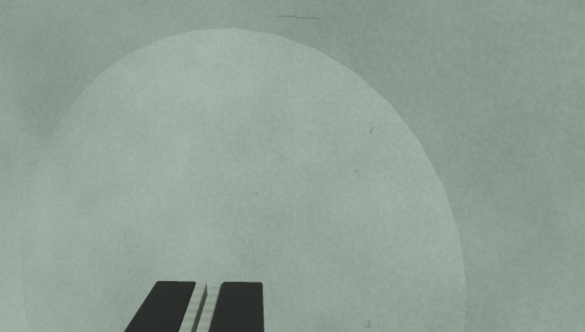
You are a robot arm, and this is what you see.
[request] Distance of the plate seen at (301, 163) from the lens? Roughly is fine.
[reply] approx. 4 inches
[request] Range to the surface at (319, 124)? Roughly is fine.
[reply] approx. 4 inches
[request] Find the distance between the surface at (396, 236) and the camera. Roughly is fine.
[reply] approx. 4 inches
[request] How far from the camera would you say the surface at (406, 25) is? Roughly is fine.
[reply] approx. 4 inches
